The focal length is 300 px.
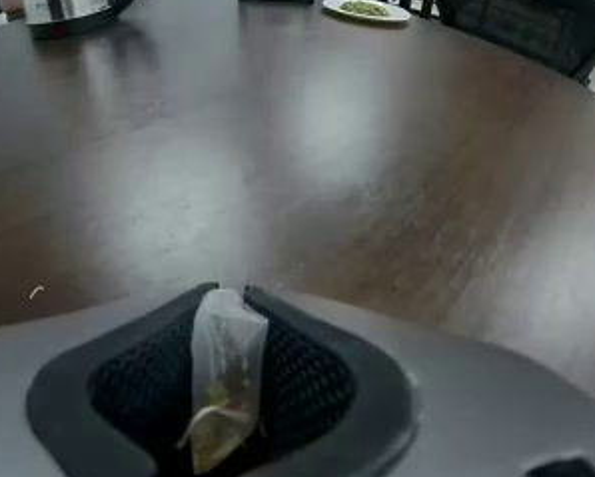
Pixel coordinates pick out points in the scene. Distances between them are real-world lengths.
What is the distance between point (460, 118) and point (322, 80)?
0.126 meters

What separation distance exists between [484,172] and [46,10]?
1.801 feet

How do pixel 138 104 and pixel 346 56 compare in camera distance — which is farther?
pixel 346 56

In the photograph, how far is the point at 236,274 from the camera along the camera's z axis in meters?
0.130

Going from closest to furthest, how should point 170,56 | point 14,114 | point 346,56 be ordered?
point 14,114
point 170,56
point 346,56

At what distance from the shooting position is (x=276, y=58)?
276 mm

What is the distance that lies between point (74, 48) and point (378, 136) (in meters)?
0.375

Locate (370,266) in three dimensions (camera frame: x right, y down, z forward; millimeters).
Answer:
(33, 13, 142)

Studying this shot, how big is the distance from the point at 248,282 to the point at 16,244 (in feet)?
0.383

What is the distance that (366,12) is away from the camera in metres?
0.404

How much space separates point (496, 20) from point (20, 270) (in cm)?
97.7

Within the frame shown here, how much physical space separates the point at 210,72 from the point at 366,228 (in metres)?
0.205

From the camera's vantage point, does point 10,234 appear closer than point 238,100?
Yes

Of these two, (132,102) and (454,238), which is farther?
(132,102)

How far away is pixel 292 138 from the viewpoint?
193 mm

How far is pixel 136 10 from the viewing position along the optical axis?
1.225 feet

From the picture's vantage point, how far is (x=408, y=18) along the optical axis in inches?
16.23

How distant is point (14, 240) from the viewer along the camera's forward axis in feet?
0.379

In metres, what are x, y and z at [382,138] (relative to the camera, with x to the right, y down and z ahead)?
(0.062, -0.067, 0.205)

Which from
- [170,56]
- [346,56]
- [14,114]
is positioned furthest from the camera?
[346,56]

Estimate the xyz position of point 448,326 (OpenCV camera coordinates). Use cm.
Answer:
(6.3, 3.9, 12.9)

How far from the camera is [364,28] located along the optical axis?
0.372 metres

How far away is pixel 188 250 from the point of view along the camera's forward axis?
133 millimetres
